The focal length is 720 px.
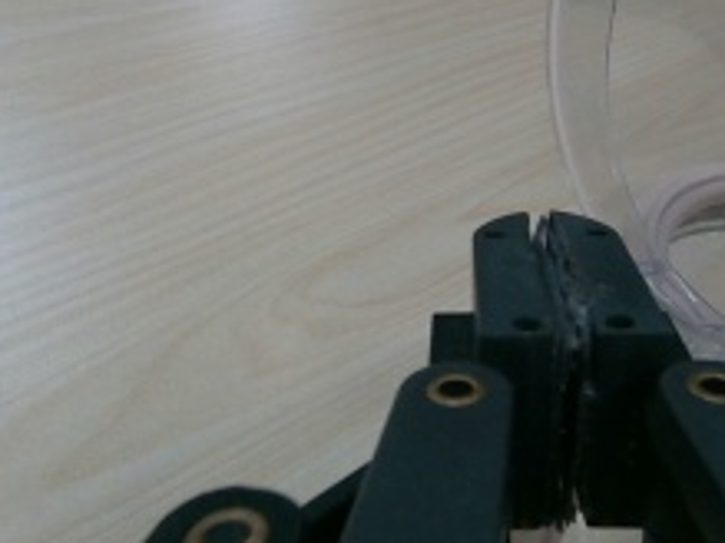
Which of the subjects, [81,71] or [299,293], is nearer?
[299,293]

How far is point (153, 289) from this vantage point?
9.80 inches

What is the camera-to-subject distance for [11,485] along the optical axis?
199mm

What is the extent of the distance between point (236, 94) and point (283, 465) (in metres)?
0.19

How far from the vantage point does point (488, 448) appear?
6.7cm

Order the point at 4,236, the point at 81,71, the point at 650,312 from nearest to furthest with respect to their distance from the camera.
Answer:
1. the point at 650,312
2. the point at 4,236
3. the point at 81,71

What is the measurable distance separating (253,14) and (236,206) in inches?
6.62

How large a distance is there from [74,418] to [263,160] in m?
0.13

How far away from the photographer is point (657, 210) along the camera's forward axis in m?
0.15

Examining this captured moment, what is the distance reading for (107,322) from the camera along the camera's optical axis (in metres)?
0.24

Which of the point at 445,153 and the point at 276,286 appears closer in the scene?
the point at 276,286

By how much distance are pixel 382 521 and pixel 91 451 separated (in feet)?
0.54

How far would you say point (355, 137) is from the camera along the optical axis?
0.32 metres

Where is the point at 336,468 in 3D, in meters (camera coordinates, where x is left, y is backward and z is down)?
(0.006, -0.201, 0.053)

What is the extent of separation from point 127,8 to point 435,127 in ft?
0.62

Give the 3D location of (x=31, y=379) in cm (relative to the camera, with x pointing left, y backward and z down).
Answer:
(9.2, -22.3, 3.0)

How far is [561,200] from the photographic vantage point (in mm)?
288

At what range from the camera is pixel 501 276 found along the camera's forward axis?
3.78 inches

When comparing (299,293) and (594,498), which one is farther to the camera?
(299,293)

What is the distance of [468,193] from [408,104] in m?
0.07

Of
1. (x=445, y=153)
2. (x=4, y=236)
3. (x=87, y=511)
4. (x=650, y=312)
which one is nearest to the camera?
(x=650, y=312)

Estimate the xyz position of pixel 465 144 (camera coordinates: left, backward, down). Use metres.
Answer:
(-0.047, -0.318, -0.057)

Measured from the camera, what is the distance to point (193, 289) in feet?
0.82
